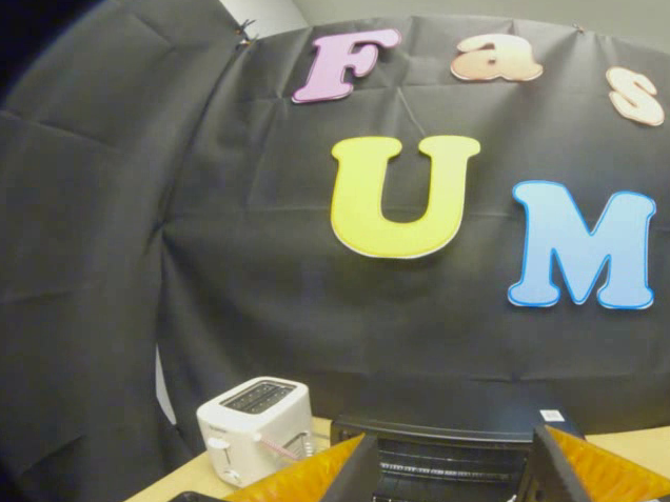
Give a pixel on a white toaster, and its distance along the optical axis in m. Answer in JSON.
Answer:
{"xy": [252, 422], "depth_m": 0.439}

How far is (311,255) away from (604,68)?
3.214 feet

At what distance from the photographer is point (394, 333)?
2.308 feet

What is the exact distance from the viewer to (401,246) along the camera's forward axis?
2.300ft

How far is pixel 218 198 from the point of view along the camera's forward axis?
0.884 meters

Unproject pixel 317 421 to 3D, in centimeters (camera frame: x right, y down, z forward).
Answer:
(-7.2, 46.9, 74.2)

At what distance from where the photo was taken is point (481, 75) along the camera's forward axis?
0.710 metres

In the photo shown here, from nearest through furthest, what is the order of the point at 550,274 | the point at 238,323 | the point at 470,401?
the point at 470,401
the point at 550,274
the point at 238,323

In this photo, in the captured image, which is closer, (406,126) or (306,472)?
(306,472)

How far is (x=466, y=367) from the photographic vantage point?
2.110 feet

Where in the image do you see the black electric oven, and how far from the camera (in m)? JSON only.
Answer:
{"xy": [445, 447], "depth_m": 0.338}

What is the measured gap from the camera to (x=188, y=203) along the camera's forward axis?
2.990 ft

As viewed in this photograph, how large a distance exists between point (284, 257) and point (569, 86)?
86.7cm

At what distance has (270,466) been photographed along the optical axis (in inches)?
16.93

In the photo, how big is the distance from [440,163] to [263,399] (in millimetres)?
645

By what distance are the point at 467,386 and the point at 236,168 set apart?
821 mm

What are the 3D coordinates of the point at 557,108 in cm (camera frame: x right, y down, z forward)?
(49.7, -42.2, 62.3)

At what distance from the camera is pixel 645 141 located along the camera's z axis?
0.528 metres

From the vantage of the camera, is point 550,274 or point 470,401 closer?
point 470,401
